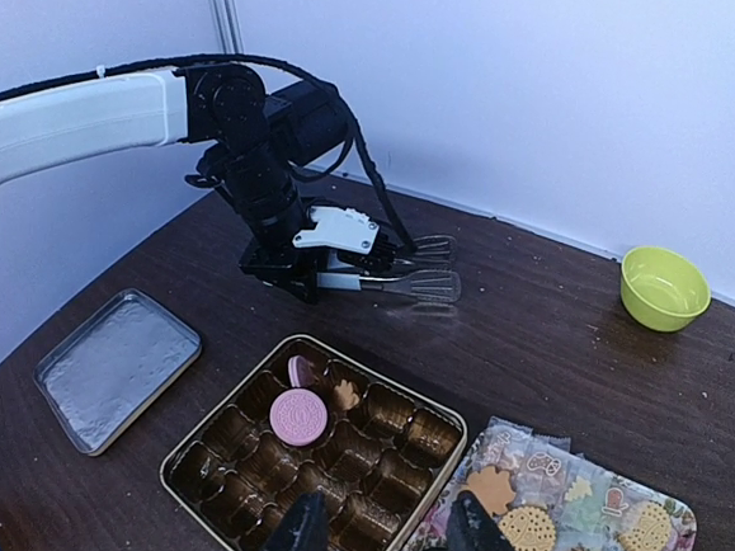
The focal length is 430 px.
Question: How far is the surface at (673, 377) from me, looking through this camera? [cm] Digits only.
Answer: 36.0

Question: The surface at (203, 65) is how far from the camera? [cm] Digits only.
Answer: 27.4

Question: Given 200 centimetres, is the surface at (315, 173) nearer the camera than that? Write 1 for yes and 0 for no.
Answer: 1

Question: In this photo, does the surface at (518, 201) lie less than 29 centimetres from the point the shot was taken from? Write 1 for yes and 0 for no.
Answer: 0

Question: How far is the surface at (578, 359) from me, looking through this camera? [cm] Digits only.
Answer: 39.5

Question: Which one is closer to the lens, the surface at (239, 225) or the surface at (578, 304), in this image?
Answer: surface at (578, 304)

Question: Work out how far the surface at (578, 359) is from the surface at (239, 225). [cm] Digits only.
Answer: 49.3

